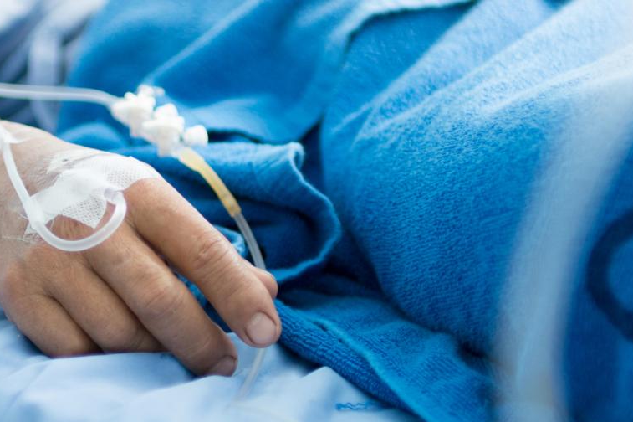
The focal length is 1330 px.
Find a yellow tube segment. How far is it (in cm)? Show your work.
Position in the image: (210, 178)
Edges: (181, 148), (239, 212)
Apparent size = sqrt((239 - 181)**2 + (212 - 148)**2) = 86 px
Actual size ~ 4.3 cm
Depth = focal length * actual size / apparent size = 1330 * 4.3 / 86 = 66.5 cm
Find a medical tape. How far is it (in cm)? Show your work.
Position in the image: (87, 184)
Edges: (28, 223), (144, 162)
Apparent size = sqrt((144 - 28)**2 + (223 - 162)**2) = 131 px
Actual size ~ 6.0 cm
Depth = focal length * actual size / apparent size = 1330 * 6.0 / 131 = 60.9 cm
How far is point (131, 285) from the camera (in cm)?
59.5
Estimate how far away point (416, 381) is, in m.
0.581
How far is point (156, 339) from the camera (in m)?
0.610
